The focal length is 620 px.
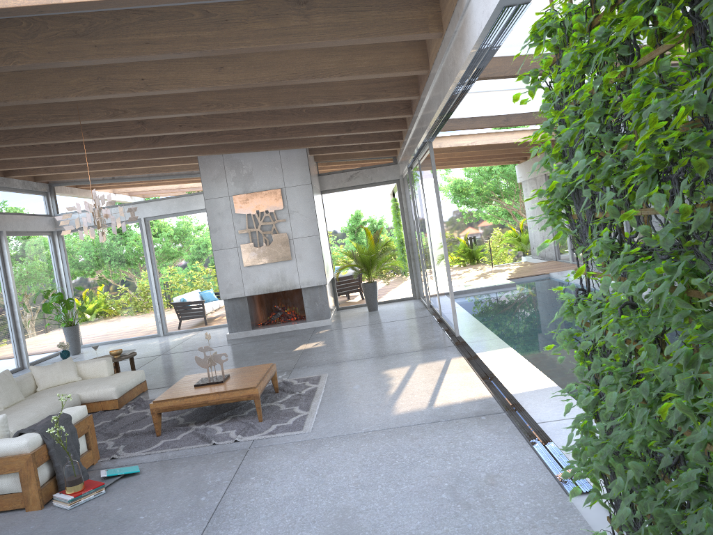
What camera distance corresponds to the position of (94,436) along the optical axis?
213 inches

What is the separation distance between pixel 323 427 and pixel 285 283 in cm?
642

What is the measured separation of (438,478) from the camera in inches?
157

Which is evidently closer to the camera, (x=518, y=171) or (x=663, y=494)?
(x=663, y=494)

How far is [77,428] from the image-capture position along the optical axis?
5.14 metres

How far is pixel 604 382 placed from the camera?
216 cm

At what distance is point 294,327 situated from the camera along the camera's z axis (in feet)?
38.4

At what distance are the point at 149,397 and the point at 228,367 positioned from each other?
4.69ft

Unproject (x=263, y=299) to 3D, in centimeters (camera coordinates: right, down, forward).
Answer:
(-203, 69, 1350)

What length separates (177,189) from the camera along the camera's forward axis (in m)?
13.7

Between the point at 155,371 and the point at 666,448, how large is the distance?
28.6 feet

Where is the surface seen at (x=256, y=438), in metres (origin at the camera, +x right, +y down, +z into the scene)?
(-0.87, 1.48, 5.36)

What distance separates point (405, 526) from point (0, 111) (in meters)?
6.93

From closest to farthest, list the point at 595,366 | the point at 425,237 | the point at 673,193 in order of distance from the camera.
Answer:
the point at 673,193, the point at 595,366, the point at 425,237

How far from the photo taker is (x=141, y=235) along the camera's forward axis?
45.2ft

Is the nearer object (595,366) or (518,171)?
(595,366)

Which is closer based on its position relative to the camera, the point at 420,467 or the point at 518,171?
the point at 420,467

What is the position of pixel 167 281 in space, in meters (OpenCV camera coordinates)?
(-4.25, 0.32, 13.87)

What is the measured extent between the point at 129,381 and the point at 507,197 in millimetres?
20707

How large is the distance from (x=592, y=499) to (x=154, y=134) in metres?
7.70

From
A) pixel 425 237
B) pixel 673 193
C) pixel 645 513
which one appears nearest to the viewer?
pixel 673 193

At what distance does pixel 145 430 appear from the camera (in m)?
6.06

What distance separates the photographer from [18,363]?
11.8m
